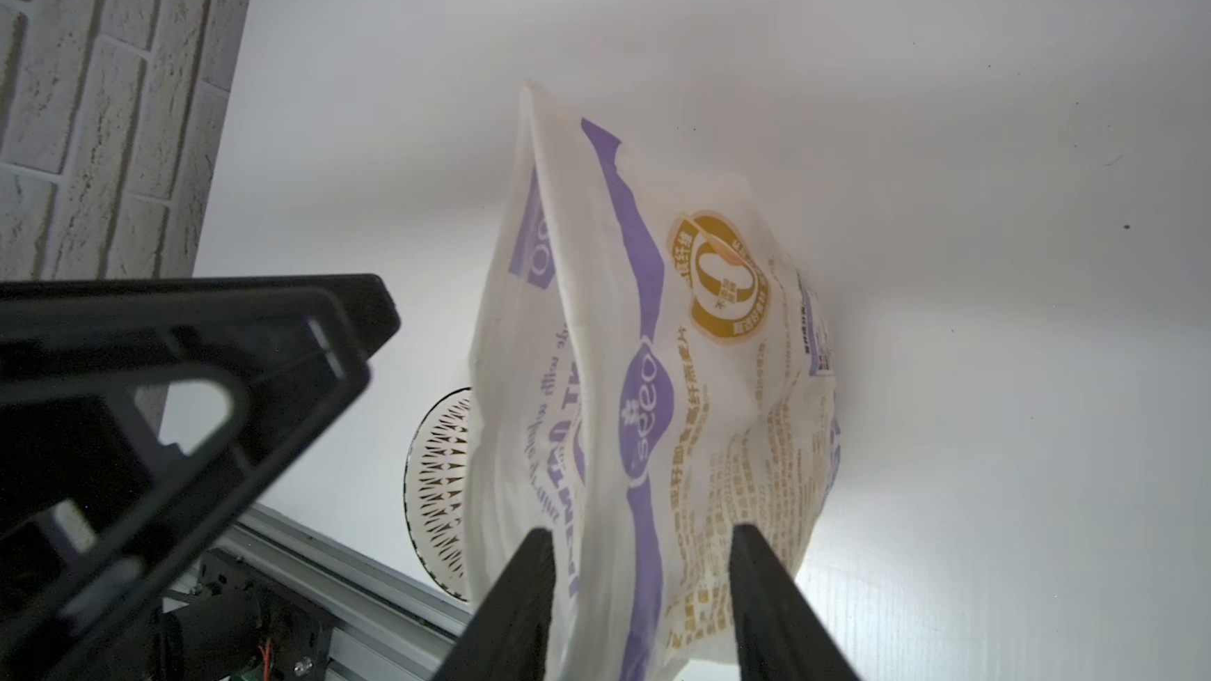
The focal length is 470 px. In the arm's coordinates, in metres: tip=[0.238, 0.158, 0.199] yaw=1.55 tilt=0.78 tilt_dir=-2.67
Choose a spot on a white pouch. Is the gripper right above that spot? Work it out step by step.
White pouch: at (651, 418)
Where the gripper would land: (695, 527)
Gap right in the image: about -0.007 m
Gap up in the image: about 0.026 m
Image right, in the arm's axes = (cos(yaw), sin(yaw)) = (cos(1.55), sin(1.55)) = (0.021, 1.000)
Image up, in the arm's axes = (-sin(yaw), cos(yaw)) = (-1.000, 0.021)
Move = gap right * image right + gap up * image up = -0.007 * (0.021, 1.000) + 0.026 * (-1.000, 0.021) = (-0.026, -0.006) m
New position = tip + move = (0.238, 0.158) + (-0.026, -0.006) = (0.212, 0.152) m
Distance to move = sqrt((-0.026)^2 + (-0.006)^2) = 0.027 m
Lined up (within 0.02 m)? 0.027 >= 0.02, so no
